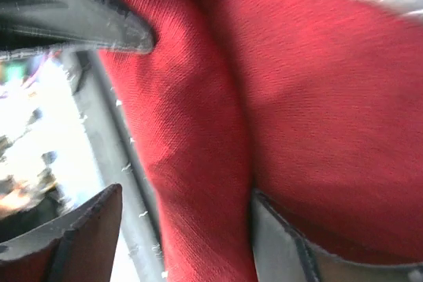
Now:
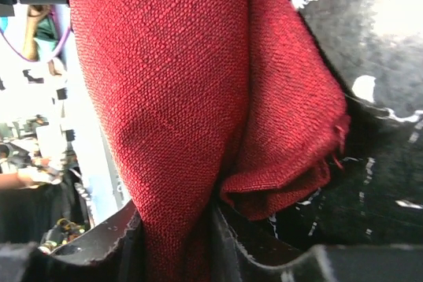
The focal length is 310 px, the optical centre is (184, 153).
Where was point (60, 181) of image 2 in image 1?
[38, 203]
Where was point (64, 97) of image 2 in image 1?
[38, 117]
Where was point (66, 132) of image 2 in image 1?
[44, 156]
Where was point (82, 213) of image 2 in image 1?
hidden
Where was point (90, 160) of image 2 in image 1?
[77, 182]
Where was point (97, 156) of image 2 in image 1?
[86, 178]
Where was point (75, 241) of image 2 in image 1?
on the gripper
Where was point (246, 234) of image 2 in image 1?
on the gripper
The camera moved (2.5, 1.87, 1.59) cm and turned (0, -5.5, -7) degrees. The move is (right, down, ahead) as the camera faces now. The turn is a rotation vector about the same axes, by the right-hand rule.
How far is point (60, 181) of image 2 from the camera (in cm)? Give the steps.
Match in image 1: (38, 203)
Lens distortion: small
Without the rotation = (38, 203) rotated by (0, 5.5, 7) degrees = (68, 185)
Shift in x = 68 − 60 = 8 px, too small to triangulate
Estimated depth ≈ 102.8 cm
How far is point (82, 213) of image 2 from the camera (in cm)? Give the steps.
Match in image 1: hidden, so can't triangulate
Estimated depth ≈ 103.8 cm
